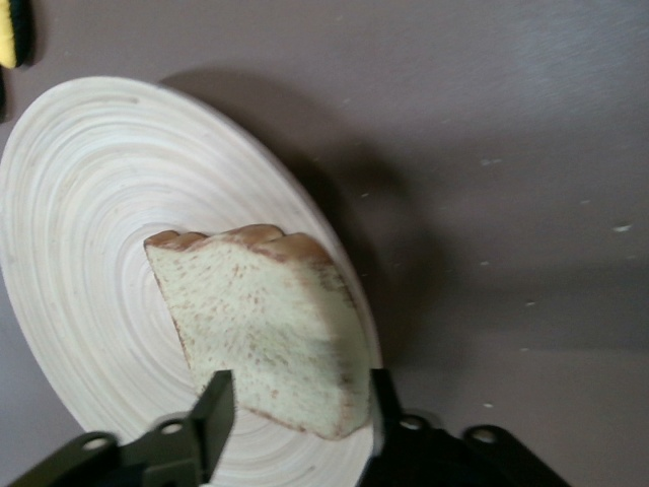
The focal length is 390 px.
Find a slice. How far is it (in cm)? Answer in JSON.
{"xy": [260, 303], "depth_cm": 18.9}
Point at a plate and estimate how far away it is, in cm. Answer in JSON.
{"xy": [114, 161], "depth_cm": 23.3}
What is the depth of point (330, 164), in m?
0.206
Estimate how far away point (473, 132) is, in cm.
17.1
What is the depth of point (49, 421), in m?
0.459
